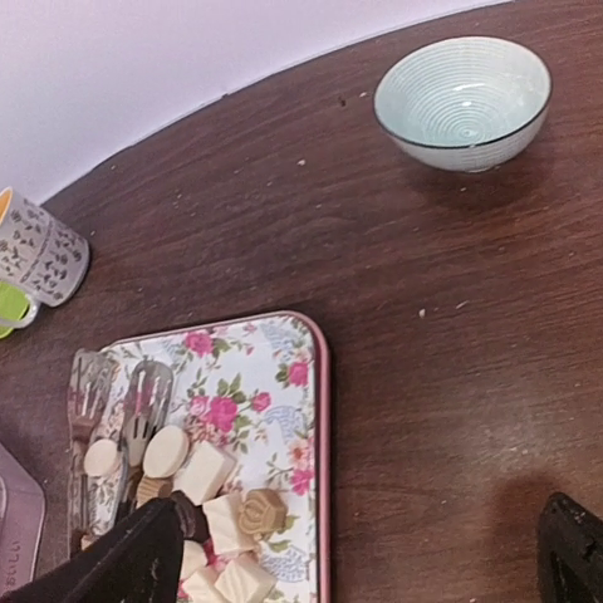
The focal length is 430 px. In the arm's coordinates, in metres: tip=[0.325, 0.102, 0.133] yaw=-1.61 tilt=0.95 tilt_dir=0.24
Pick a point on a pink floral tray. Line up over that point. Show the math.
Pink floral tray: pixel (250, 376)
Spot straight below the gripper: (447, 512)
Error right in the image ≈ -0.115 m
Error up in the image ≈ 0.086 m
Image right, in the arm's axes = (cos(yaw), sin(yaw)) = (cos(-1.61), sin(-1.61)) = (-0.039, -0.999)
Image up, in the arm's axes = (-sin(yaw), cos(yaw)) = (0.999, -0.039)
Move = error right × image right + error up × image up = -0.115 × (-0.039, -0.999) + 0.086 × (0.999, -0.039) = (0.090, 0.112) m
New position = tip + move = (0.325, 0.102) + (0.090, 0.112) = (0.415, 0.214) m
Distance to move = √(0.090² + 0.112²) = 0.144 m
Lined up to begin with (within 0.02 m)? 0.144 ≥ 0.02, so no
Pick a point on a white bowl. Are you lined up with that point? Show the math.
White bowl: pixel (462, 103)
Spot straight below the gripper: (447, 512)
Error right in the image ≈ 0.048 m
Error up in the image ≈ 0.248 m
Image right, in the arm's axes = (cos(yaw), sin(yaw)) = (cos(-1.61), sin(-1.61)) = (-0.039, -0.999)
Image up, in the arm's axes = (-sin(yaw), cos(yaw)) = (0.999, -0.039)
Move = error right × image right + error up × image up = 0.048 × (-0.039, -0.999) + 0.248 × (0.999, -0.039) = (0.246, -0.058) m
New position = tip + move = (0.325, 0.102) + (0.246, -0.058) = (0.571, 0.044) m
Distance to move = √(0.246² + (-0.058)²) = 0.253 m
Lined up (within 0.02 m)? 0.253 ≥ 0.02, so no
